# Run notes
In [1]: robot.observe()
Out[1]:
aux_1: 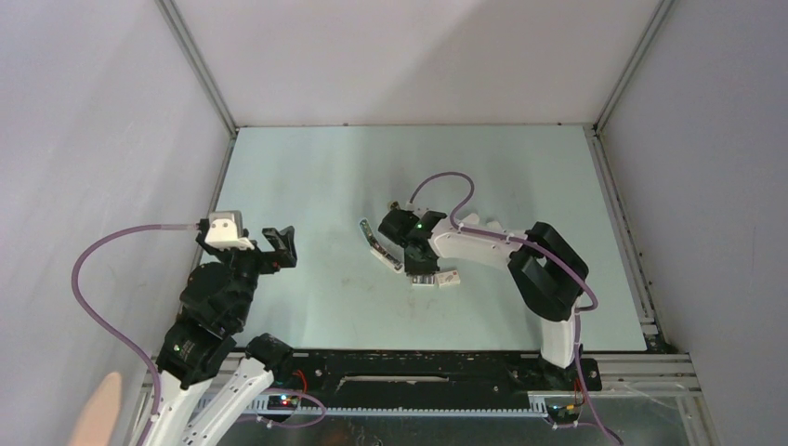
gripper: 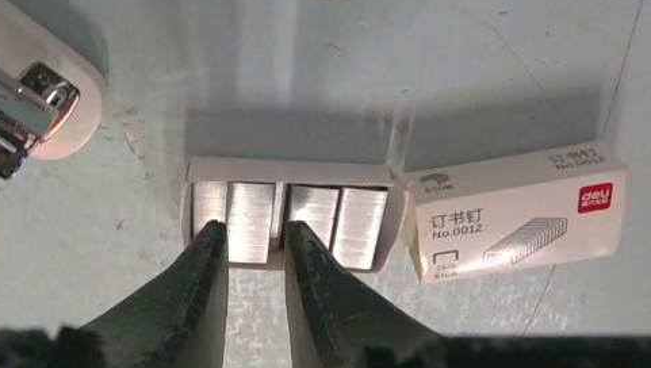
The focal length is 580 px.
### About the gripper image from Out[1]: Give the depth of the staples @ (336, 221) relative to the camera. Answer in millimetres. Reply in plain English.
I'd say 157 mm.

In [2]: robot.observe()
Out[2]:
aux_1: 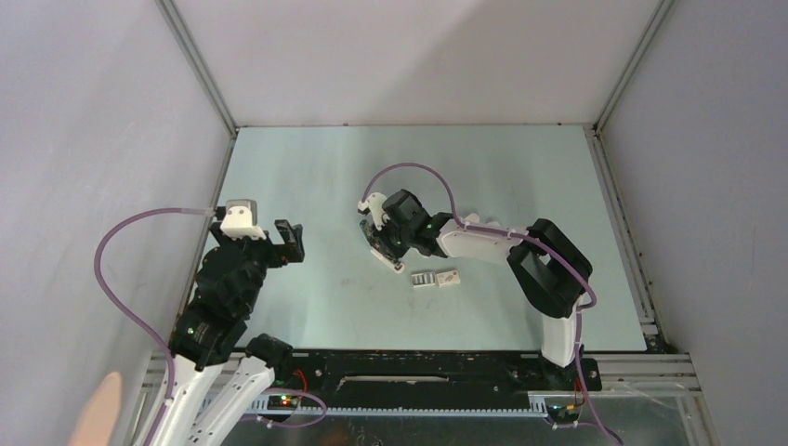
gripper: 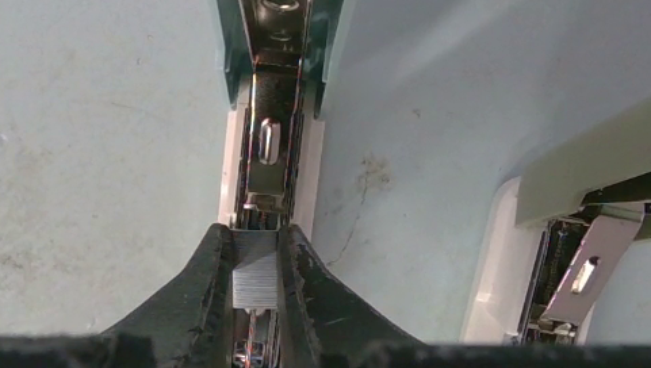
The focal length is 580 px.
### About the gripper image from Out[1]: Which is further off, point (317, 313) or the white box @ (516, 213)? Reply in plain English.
I think the white box @ (516, 213).

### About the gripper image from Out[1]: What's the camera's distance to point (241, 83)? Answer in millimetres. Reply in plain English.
It's roughly 147 mm from the lens.

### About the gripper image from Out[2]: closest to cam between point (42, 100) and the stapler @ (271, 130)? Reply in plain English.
That's the stapler @ (271, 130).

